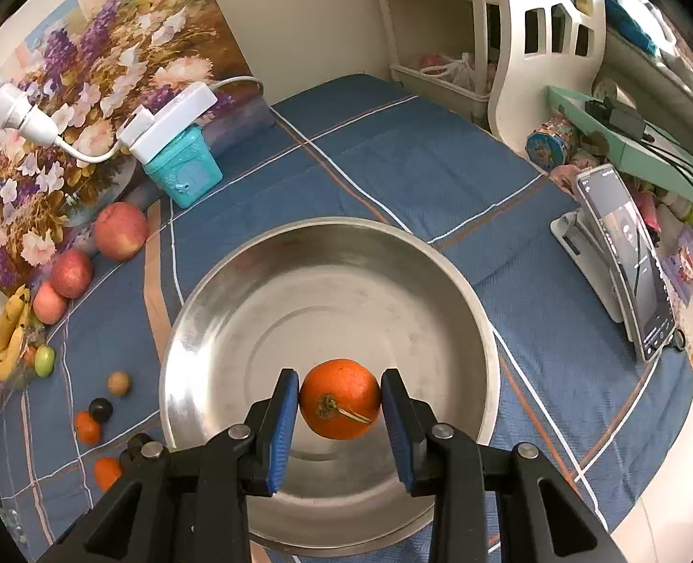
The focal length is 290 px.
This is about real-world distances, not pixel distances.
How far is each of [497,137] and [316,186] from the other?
0.760 feet

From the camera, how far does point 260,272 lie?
0.231 meters

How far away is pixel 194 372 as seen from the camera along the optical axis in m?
0.199

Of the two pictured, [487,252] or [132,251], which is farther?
[132,251]

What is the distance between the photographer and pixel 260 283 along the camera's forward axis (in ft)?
0.766

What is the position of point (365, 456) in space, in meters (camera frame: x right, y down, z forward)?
(0.013, 0.111, 0.161)

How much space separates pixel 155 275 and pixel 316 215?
7.27 inches

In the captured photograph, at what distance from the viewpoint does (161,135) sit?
0.248 m

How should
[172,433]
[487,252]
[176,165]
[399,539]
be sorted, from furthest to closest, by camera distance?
[176,165] > [487,252] > [172,433] > [399,539]

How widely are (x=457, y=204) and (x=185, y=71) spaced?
372 millimetres

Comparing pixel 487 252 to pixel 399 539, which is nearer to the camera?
pixel 399 539

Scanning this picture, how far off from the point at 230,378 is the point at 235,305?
2.35 inches

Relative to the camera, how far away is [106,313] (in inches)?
10.38

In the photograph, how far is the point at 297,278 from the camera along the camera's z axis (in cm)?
23.2

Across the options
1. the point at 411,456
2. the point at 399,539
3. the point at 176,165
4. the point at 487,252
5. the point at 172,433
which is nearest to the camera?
the point at 411,456

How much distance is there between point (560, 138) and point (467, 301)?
254 millimetres

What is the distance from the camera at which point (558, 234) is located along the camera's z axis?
8.30 inches

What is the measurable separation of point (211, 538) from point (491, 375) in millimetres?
152

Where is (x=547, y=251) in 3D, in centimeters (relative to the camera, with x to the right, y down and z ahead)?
(17.3, -2.8, 20.7)

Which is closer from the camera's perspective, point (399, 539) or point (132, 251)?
point (399, 539)

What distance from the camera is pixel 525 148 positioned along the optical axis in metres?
0.276

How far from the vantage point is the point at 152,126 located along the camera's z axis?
236mm

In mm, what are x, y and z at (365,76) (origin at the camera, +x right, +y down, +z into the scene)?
(37, -370, 429)
